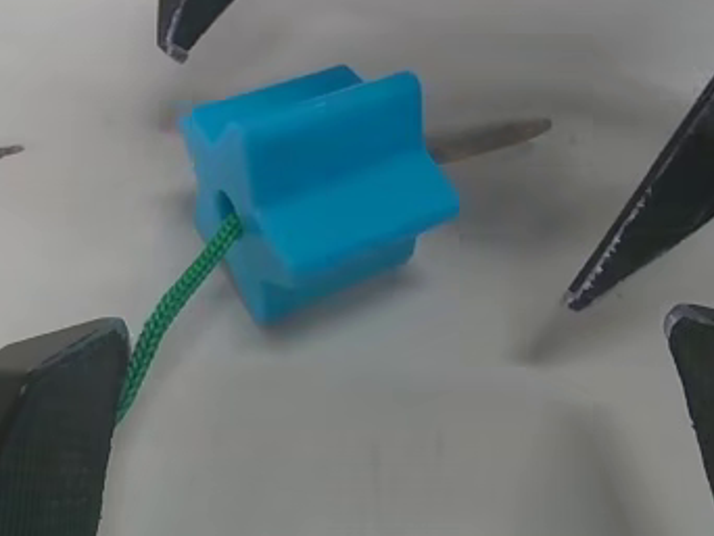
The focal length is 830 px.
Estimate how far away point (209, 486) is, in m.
0.107
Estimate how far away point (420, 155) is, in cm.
11.7
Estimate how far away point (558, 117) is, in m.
0.154
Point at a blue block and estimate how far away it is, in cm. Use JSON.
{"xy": [328, 174], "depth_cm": 11.1}
